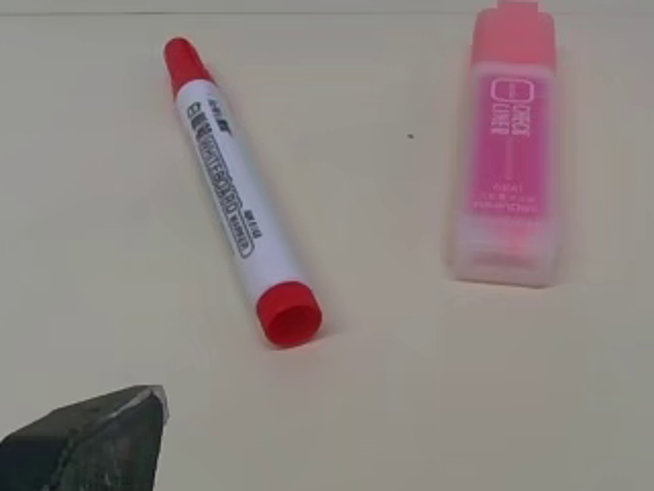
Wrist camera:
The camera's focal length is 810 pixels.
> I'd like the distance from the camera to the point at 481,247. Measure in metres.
0.187 metres, roughly.
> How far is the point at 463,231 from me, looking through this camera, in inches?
About 7.5 inches.
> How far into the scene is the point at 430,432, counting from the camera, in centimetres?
That's 16.2 centimetres.
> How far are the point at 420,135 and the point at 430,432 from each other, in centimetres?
Close to 10.7 centimetres.
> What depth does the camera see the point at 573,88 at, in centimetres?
The camera is 25.9 centimetres from the point at 573,88.
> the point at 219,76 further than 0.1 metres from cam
Yes
